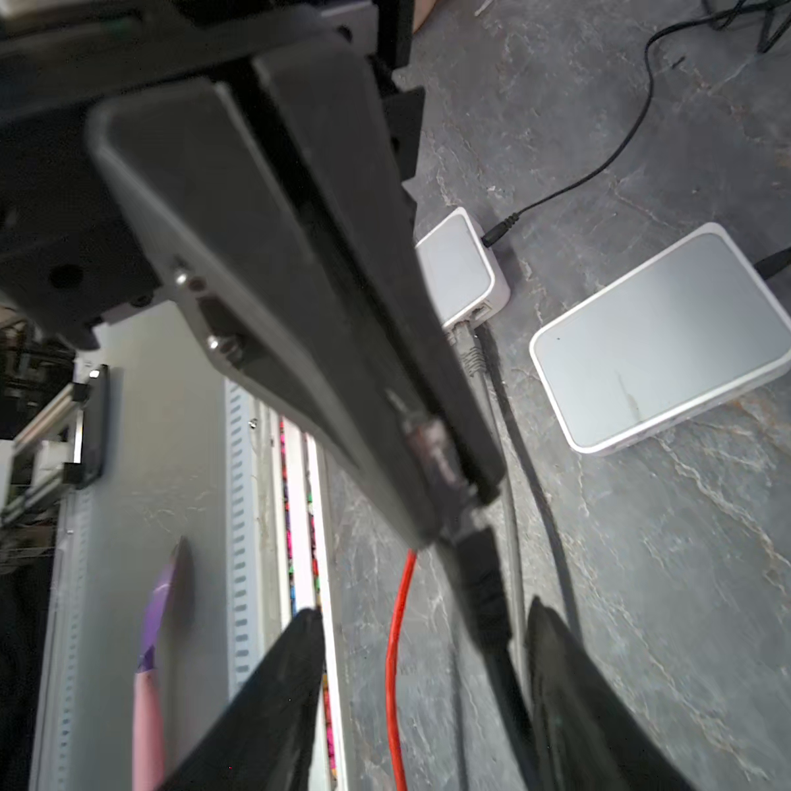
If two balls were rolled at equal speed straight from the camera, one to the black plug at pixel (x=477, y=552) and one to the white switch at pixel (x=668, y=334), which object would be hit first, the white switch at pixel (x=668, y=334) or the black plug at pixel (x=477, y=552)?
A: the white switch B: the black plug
B
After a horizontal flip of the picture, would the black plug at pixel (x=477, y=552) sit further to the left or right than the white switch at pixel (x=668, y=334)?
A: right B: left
A
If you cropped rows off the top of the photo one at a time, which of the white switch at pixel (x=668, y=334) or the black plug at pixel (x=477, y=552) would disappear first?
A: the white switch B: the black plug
A
